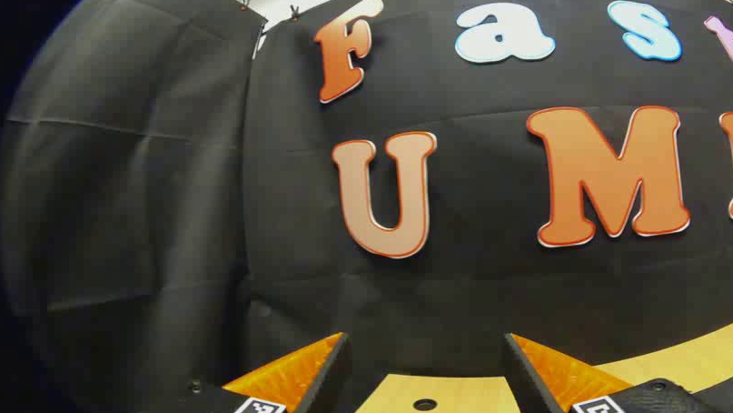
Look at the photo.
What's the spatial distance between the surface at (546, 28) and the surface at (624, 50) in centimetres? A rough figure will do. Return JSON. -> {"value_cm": 21}
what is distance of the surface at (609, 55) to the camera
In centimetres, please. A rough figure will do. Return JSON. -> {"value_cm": 41}
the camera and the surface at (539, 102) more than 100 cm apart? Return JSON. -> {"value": false}
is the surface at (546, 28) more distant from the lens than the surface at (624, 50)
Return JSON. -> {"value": true}
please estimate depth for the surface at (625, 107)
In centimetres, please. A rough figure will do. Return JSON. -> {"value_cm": 41}
